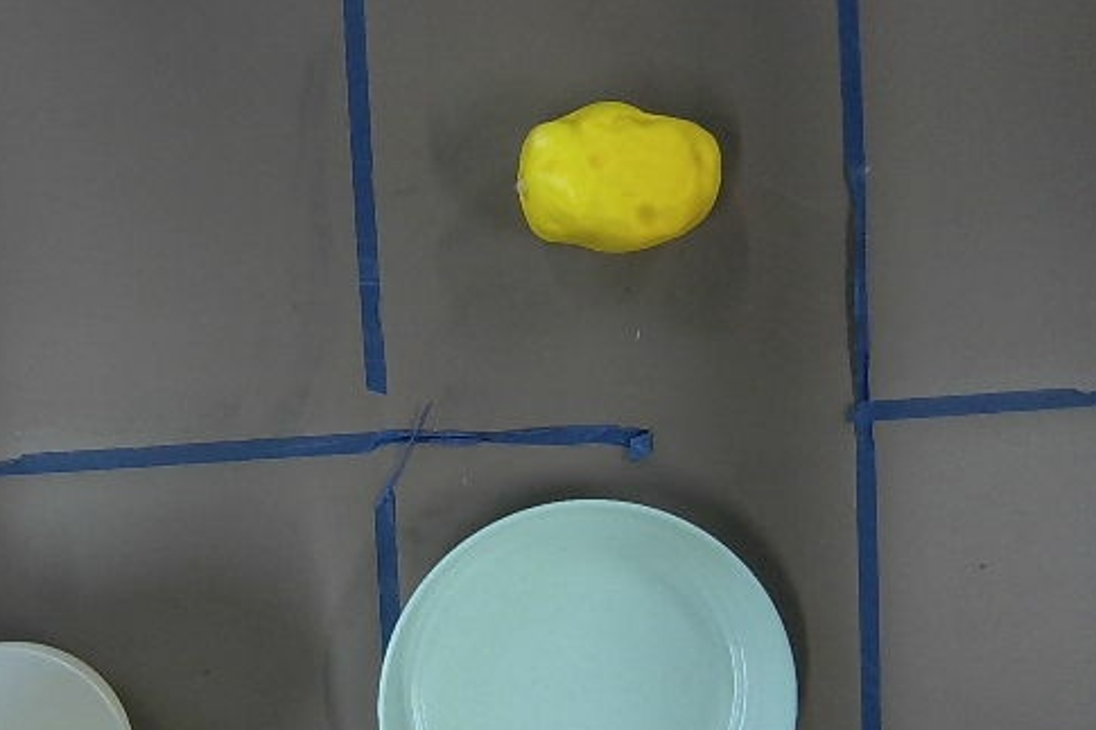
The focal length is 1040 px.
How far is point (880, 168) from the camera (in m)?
0.51
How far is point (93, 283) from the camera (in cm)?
50.2
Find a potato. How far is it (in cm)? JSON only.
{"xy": [618, 175], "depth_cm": 45.1}
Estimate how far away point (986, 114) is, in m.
0.50
